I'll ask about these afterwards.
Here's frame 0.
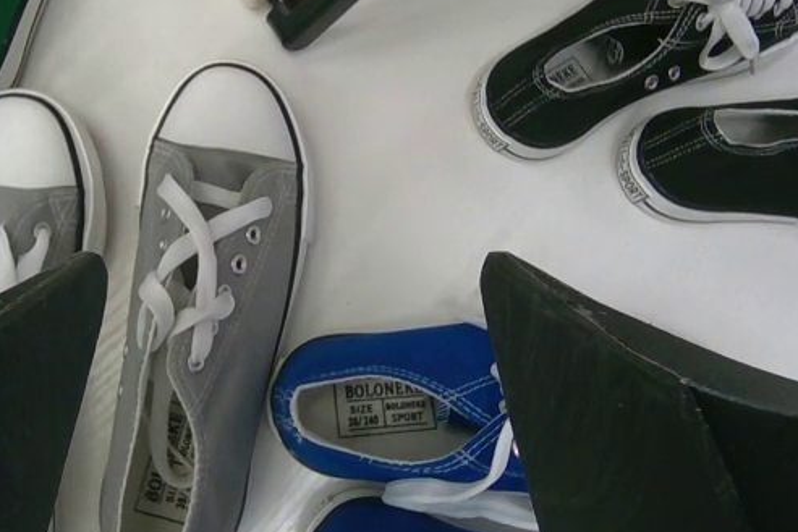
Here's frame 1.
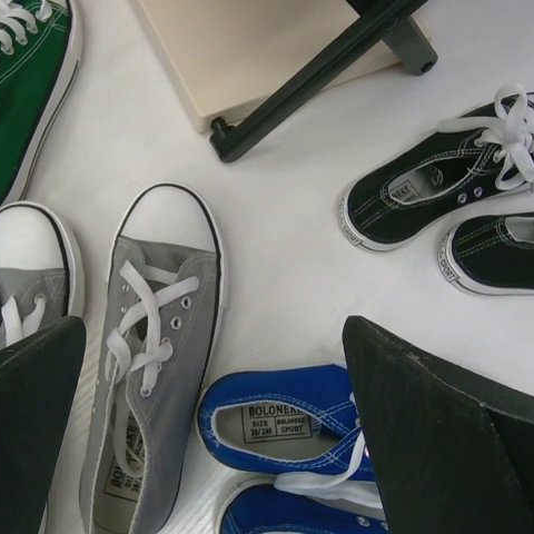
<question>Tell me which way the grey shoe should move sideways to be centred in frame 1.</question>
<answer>right</answer>
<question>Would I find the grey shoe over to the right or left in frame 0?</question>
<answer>left</answer>
